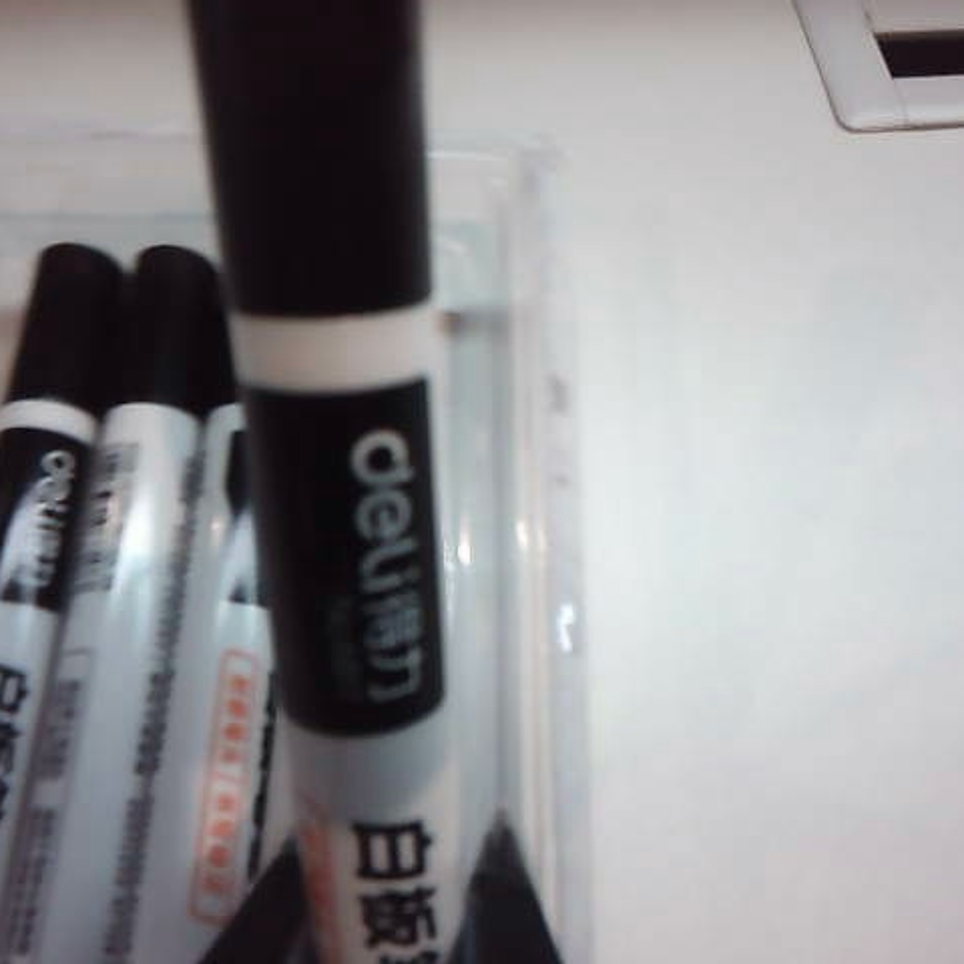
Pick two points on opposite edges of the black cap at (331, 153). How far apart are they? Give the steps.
Real size ≈ 1.3 cm
Endpoints: (210, 159), (423, 150)
Size in pixels = √((423 − 210)² + (159 − 150)²) = 213 px
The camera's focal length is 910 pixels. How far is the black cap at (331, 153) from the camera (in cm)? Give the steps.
Depth = focal length × real size / size in pixels = 910 × 1.3 / 213 = 5.6 cm
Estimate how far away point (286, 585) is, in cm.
6.9
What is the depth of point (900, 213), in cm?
18.5
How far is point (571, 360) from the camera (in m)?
0.168
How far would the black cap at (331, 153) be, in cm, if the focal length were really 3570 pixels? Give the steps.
Depth = focal length × real size / size in pixels = 3570 × 1.3 / 213 = 21.8 cm
